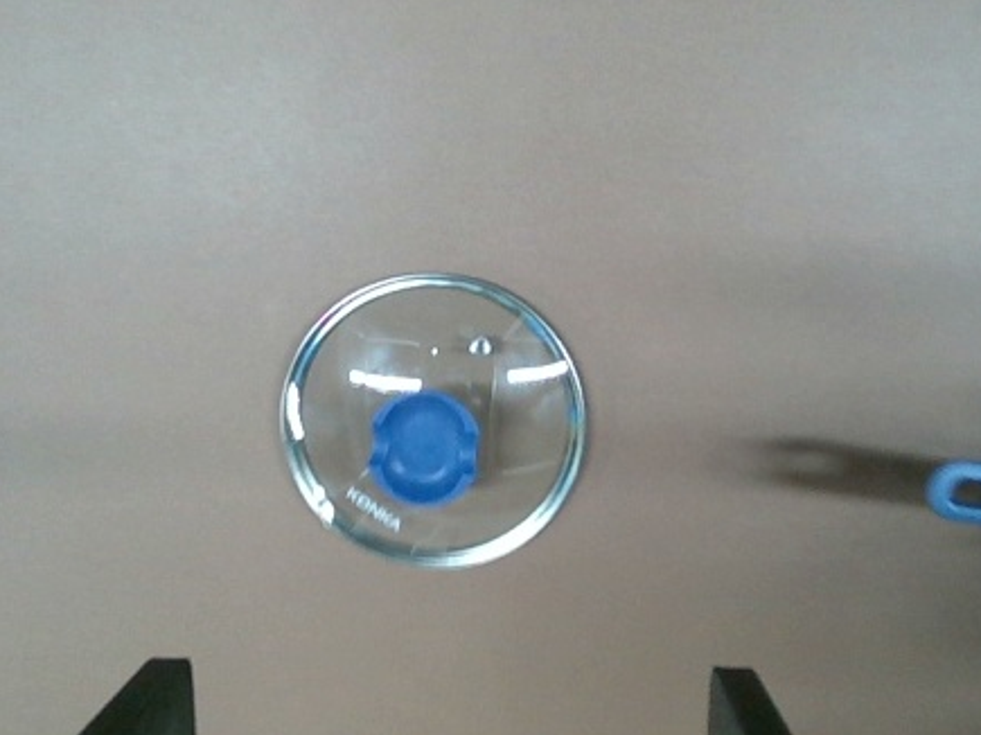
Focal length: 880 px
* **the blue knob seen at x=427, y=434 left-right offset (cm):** left 3.2
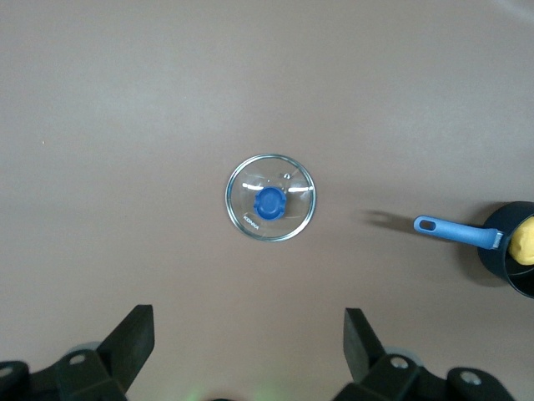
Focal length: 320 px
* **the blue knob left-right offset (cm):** right 1.0
